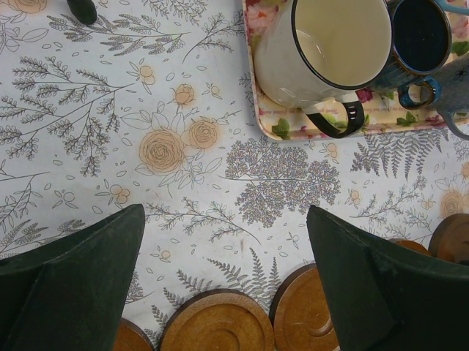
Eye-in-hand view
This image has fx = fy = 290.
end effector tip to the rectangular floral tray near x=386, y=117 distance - 270 millimetres.
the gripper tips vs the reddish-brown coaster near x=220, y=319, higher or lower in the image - Higher.
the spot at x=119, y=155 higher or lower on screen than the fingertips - Higher.
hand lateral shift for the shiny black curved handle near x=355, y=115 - 100 millimetres to the right.
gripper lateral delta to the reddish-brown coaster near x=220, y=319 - 6 millimetres to the left.
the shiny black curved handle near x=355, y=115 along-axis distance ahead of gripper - 99 millimetres.
